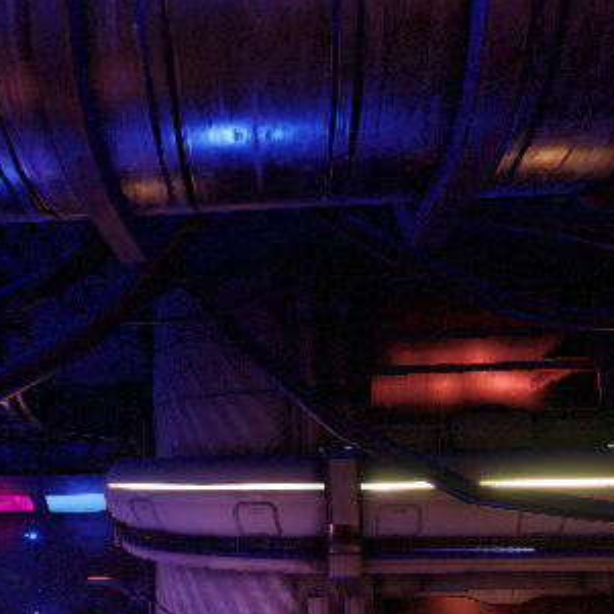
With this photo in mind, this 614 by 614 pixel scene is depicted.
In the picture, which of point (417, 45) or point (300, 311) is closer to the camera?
point (417, 45)

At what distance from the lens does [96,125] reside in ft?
8.21

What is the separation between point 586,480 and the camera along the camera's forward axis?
9174 millimetres

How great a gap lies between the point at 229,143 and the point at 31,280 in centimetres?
195

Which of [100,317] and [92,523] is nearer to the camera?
[100,317]

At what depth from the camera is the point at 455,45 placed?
2615 mm

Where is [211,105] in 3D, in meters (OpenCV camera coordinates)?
(-0.40, -0.78, 2.64)

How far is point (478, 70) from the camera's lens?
2404 millimetres

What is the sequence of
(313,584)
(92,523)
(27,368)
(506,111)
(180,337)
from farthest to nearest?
(92,523) > (180,337) > (313,584) > (27,368) > (506,111)

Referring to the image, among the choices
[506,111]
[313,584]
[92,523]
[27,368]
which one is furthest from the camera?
[92,523]

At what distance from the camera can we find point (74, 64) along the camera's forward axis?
226 cm

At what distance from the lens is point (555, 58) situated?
267cm

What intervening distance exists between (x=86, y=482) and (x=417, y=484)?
25.4m

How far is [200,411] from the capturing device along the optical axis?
1062 cm

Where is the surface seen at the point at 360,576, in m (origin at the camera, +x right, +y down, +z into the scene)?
(0.68, 3.69, 8.70)

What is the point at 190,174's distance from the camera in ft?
9.52

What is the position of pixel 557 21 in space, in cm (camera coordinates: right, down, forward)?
(87, -100, 261)

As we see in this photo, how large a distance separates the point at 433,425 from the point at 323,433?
1707 mm

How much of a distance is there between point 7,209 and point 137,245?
641 millimetres

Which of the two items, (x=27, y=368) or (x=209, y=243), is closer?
(x=27, y=368)

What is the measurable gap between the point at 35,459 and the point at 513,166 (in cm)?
3228

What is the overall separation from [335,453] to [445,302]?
3.34m

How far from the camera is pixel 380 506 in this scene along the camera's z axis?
29.1ft
